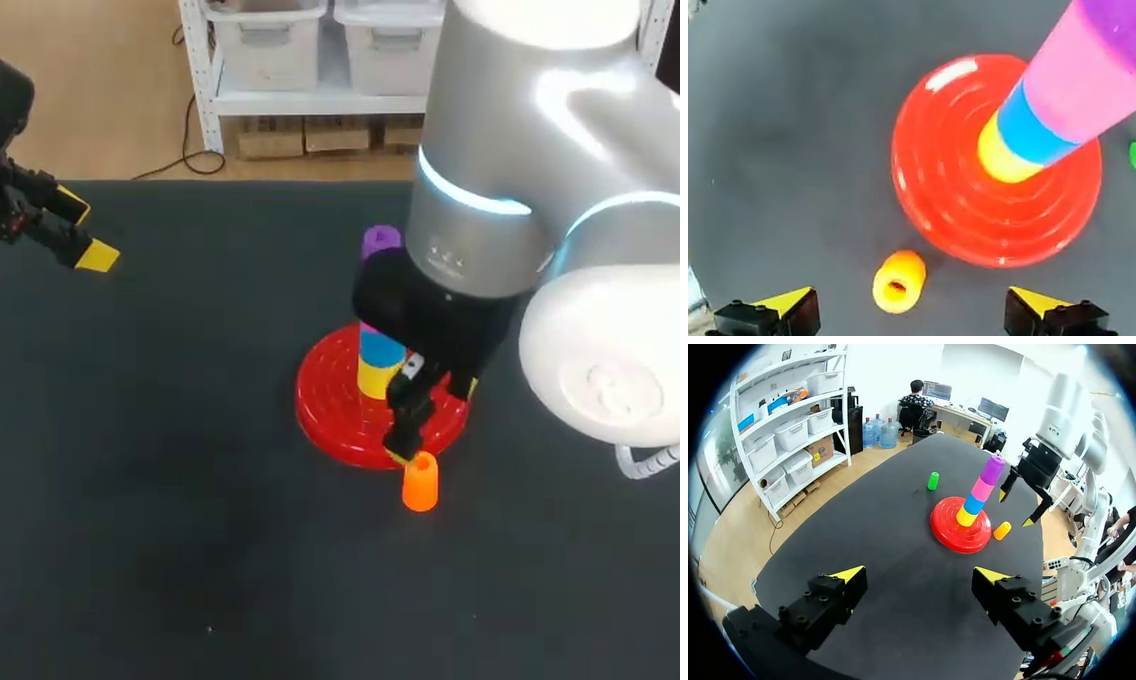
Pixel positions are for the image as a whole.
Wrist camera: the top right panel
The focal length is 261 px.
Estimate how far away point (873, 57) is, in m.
0.209
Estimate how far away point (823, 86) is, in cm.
20.8
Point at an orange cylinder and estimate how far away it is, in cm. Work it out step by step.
Position in the image: (900, 282)
Edges: (876, 274), (922, 289)
Size in pixels = sqrt((922 - 876)**2 + (289 - 274)**2) = 48 px
Physical size ~ 2.8 cm
Depth = focal length * physical size / size in pixels = 261 * 2.8 / 48 = 15.2 cm
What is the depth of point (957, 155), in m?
0.175
